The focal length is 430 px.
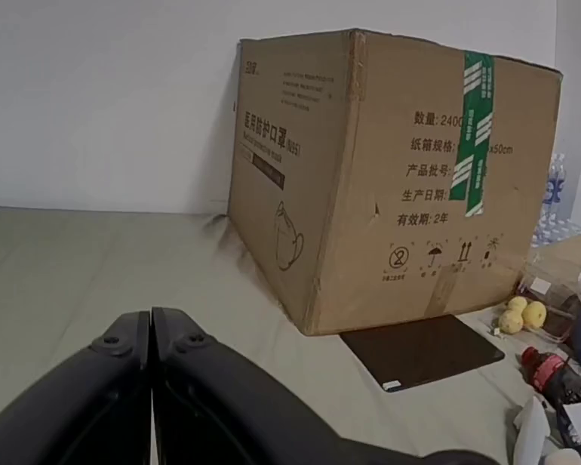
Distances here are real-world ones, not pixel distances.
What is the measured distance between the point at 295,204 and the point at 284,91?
0.233 metres

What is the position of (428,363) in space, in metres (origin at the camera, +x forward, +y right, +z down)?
(0.707, 0.240, 0.224)

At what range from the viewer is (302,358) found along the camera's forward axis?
68.2 centimetres

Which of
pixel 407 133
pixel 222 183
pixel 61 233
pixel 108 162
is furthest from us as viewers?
pixel 222 183

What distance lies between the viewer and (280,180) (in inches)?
34.12

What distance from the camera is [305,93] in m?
0.742

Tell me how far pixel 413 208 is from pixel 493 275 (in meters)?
0.312

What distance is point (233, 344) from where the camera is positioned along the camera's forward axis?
2.228 ft

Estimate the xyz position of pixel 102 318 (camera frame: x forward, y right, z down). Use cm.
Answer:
(66.1, -29.7, 15.3)

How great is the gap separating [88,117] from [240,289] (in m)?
0.613

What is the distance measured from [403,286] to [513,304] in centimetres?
28.3

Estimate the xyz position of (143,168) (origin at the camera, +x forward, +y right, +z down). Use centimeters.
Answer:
(112.2, -40.1, -17.0)

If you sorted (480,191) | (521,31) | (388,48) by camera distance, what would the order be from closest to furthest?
1. (388,48)
2. (480,191)
3. (521,31)

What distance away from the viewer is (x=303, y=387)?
61.5 cm

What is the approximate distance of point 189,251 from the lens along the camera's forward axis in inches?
38.13

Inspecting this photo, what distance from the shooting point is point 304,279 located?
0.758 m

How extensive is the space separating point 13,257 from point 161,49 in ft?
2.141

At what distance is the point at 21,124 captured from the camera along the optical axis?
0.940 meters

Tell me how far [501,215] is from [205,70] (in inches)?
32.06

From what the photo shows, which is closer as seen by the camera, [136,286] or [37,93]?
[136,286]

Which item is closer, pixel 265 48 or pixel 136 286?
pixel 136 286

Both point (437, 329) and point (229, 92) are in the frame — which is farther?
point (229, 92)

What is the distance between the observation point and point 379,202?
68.9 cm
